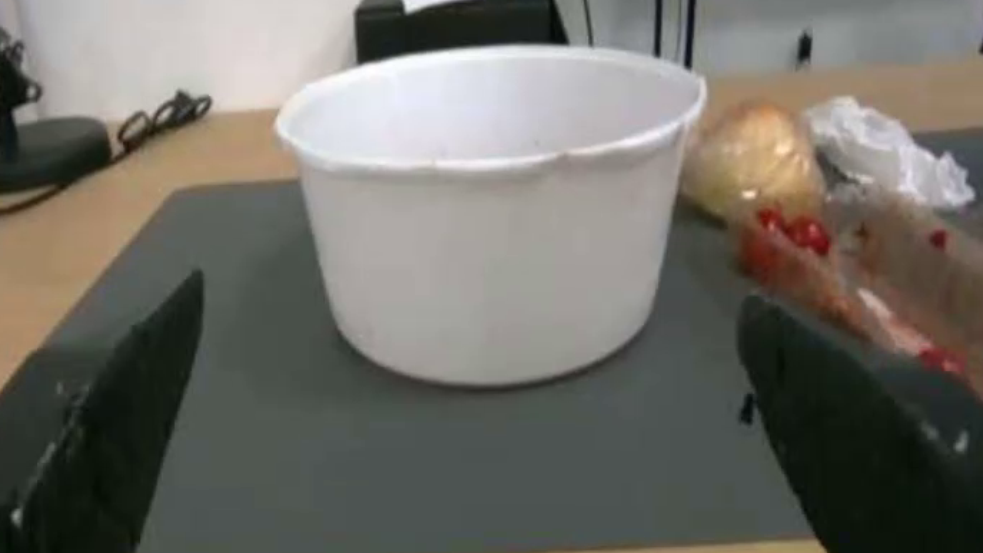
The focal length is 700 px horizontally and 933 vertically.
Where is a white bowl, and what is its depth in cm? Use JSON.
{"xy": [494, 214], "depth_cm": 31.5}
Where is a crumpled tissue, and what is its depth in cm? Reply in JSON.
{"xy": [880, 148], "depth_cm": 53.2}
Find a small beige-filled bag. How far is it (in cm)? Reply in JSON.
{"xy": [749, 156], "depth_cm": 47.0}
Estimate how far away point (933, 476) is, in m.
0.081
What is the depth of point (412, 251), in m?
0.330
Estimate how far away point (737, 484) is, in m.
0.296
